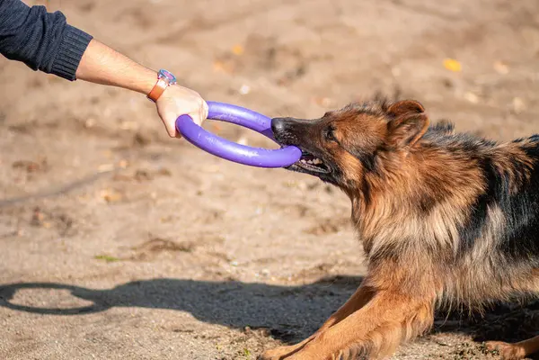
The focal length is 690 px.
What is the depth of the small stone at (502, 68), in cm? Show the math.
Edge pixels: (493, 63), (508, 72)
True size ≈ 29.4 cm
Apparent size = √((508 − 493)² + (72 − 63)²) = 17 px
Depth = focal length × true size ÷ apparent size = 690 × 29.4 ÷ 17 = 1193.3 cm
